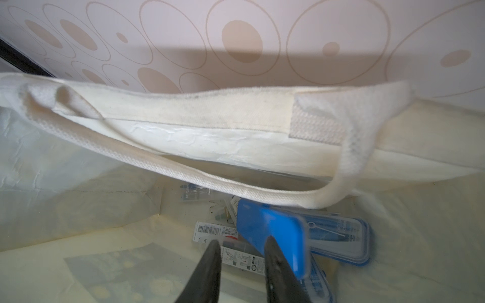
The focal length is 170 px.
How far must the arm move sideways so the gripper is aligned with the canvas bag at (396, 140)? Right by 6.6 centimetres
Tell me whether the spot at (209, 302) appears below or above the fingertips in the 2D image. Below
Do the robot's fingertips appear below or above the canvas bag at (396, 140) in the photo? Below
